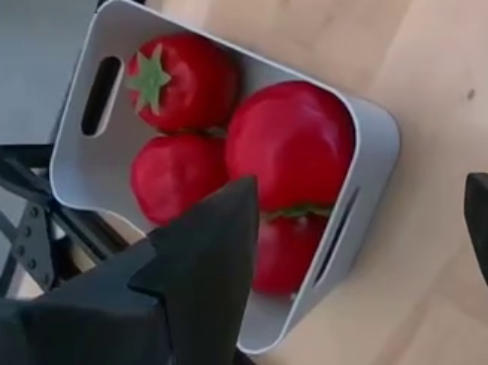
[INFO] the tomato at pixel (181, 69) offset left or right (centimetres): left 9.1
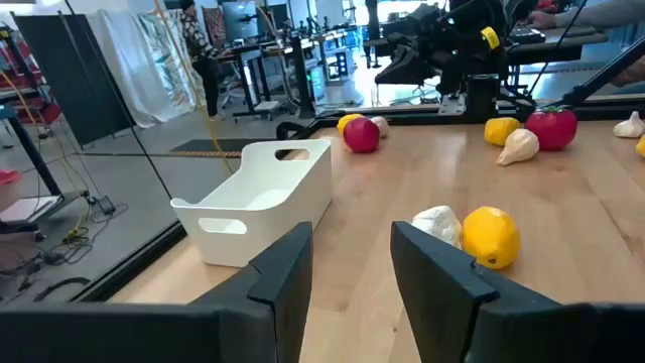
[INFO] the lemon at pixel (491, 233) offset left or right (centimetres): right 13.9
